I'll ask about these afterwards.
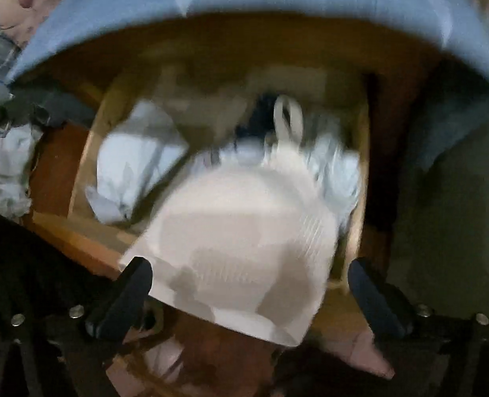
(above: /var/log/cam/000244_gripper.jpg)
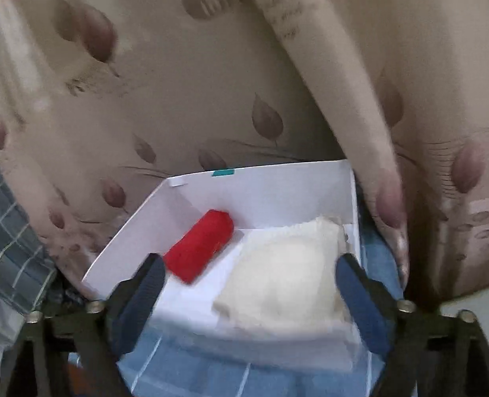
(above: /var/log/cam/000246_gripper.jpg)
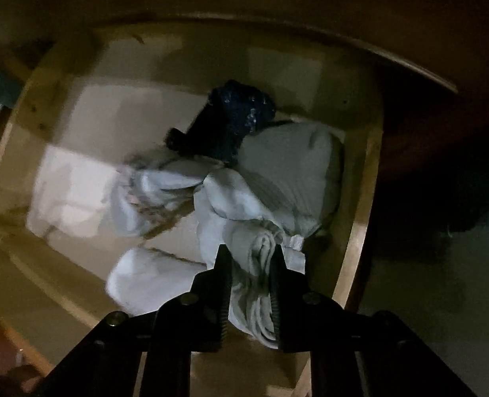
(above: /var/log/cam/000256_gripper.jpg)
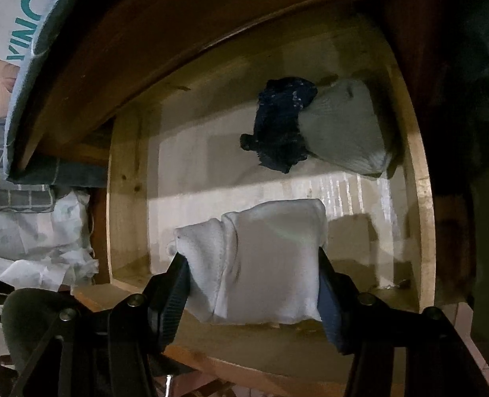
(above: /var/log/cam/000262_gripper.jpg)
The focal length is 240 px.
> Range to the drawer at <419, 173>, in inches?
around 4.4 inches
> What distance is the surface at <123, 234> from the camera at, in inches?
around 11.9 inches
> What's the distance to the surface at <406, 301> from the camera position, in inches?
around 5.5 inches
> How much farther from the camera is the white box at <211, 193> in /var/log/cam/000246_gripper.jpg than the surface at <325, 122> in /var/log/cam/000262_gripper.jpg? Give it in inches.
8.6 inches
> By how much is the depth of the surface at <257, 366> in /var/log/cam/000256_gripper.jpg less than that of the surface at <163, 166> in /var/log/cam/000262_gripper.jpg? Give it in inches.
7.3 inches
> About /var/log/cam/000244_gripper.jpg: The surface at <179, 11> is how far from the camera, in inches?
around 3.5 inches
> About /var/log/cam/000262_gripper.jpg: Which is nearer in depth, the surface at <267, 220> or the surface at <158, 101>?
the surface at <267, 220>
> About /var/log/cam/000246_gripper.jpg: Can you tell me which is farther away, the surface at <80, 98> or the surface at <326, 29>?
the surface at <80, 98>
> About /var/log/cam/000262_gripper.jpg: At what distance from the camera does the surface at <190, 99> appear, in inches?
around 12.3 inches
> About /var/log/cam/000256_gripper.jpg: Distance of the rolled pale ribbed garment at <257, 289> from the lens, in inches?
around 4.5 inches
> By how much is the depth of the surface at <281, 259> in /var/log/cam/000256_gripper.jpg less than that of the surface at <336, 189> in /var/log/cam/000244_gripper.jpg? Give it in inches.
3.6 inches
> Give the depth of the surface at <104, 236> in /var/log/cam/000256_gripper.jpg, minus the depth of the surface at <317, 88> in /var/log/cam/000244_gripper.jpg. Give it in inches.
-3.8 inches
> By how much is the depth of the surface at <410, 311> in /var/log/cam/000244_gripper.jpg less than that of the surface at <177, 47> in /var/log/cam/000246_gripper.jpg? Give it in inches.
10.5 inches
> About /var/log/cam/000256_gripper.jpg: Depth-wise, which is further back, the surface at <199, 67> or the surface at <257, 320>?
the surface at <199, 67>
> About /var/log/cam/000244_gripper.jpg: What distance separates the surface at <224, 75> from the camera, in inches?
around 13.5 inches
